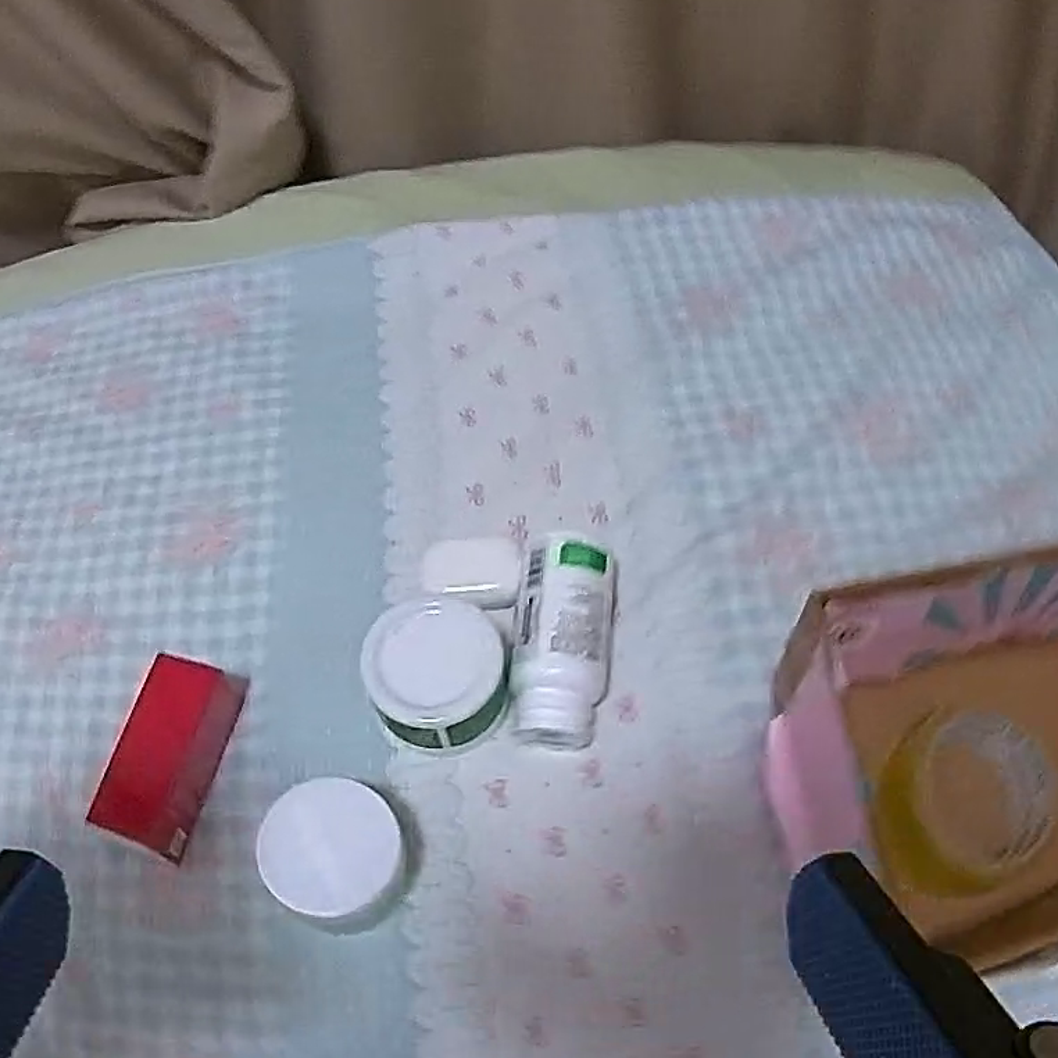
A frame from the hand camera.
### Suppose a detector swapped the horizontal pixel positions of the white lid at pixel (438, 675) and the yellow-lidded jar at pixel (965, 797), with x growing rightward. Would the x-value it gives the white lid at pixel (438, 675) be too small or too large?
too large

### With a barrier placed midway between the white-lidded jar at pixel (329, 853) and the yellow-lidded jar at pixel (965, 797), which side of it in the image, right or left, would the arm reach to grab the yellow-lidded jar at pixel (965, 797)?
right

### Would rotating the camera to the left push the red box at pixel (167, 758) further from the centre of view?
no

